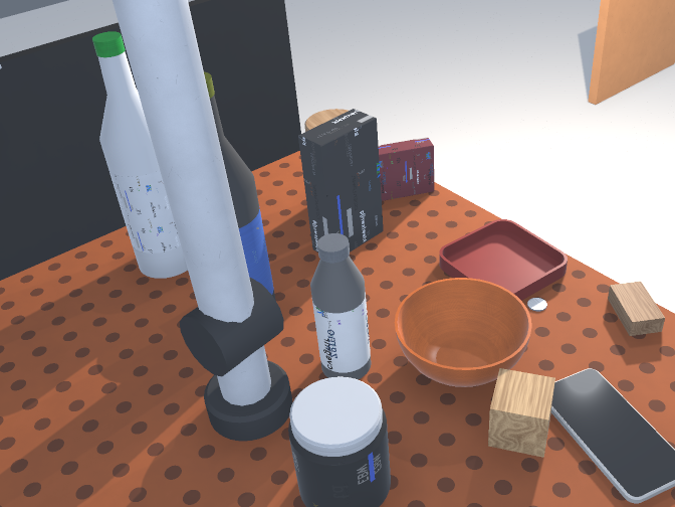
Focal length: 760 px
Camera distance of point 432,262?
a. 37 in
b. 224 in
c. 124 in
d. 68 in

a

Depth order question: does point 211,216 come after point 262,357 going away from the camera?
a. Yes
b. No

b

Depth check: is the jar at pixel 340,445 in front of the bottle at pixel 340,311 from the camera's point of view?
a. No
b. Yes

b

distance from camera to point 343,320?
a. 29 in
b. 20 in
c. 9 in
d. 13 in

a

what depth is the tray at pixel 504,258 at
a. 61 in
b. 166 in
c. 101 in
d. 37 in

d

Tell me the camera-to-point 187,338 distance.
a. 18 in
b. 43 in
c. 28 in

c

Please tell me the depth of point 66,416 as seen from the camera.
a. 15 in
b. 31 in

b

